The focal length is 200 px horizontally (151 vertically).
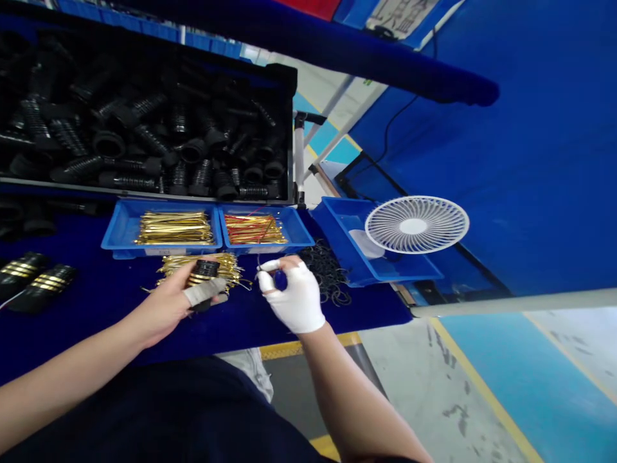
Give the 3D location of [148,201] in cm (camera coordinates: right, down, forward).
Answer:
(-32.3, -8.5, 33.2)

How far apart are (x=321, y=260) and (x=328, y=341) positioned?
0.741ft

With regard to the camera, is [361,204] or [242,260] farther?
[361,204]

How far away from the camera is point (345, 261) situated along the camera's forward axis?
52.9 centimetres

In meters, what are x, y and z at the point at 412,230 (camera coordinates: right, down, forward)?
(0.183, -0.002, 0.479)

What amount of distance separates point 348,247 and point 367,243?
0.356 feet

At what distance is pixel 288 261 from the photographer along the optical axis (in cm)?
30.4

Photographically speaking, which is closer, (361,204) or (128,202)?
(128,202)

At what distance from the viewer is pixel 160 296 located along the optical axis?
19.6 centimetres

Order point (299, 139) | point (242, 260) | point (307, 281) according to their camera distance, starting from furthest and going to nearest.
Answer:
1. point (299, 139)
2. point (242, 260)
3. point (307, 281)

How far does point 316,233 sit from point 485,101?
0.418 meters

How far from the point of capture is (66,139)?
0.673 feet

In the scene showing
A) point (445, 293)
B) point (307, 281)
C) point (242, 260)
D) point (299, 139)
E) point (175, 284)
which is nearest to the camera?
point (175, 284)

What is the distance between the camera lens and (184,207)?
37.7cm

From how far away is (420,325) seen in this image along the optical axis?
1972 mm

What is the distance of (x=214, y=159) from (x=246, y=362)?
1.818ft

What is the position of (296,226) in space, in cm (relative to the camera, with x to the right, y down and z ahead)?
(-3.1, -1.8, 50.7)

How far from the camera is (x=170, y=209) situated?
36.7 cm

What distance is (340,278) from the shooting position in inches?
20.33

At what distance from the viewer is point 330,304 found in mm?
460

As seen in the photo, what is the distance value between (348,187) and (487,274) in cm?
46.8

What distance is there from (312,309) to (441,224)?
1.081 feet

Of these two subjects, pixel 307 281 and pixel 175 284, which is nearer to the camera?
pixel 175 284
